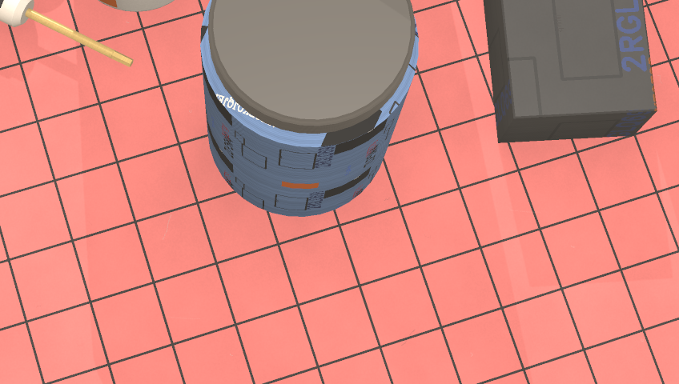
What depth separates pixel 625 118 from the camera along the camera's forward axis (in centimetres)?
69.0

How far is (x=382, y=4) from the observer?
1.868ft

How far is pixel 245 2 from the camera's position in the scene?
566mm

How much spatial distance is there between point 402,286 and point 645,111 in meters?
0.142

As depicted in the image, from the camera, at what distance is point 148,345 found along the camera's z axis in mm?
684

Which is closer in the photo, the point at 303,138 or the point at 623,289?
the point at 303,138

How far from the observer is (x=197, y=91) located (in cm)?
71.5

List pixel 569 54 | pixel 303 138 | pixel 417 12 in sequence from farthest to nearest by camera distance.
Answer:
pixel 417 12 > pixel 569 54 > pixel 303 138

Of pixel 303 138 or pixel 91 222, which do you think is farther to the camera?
pixel 91 222

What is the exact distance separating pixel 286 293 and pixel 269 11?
175 millimetres

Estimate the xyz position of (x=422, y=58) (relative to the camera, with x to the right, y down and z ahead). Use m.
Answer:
(0.042, -0.067, 0.726)

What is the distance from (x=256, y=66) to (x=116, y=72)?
17.3 cm

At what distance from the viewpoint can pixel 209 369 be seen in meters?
0.683

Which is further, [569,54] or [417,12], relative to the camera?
[417,12]

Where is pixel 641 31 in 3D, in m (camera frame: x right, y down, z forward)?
(0.144, -0.077, 0.690)

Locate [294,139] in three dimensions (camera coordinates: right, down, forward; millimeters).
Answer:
(-18, -21, 573)

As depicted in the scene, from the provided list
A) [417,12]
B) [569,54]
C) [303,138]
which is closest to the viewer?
[303,138]

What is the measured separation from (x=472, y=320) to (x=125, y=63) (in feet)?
0.687

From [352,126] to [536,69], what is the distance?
143 millimetres

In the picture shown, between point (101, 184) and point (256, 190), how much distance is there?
0.085 meters

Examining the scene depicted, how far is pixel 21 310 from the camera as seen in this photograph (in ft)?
2.243

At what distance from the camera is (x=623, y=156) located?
0.721 metres

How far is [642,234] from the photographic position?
2.337ft
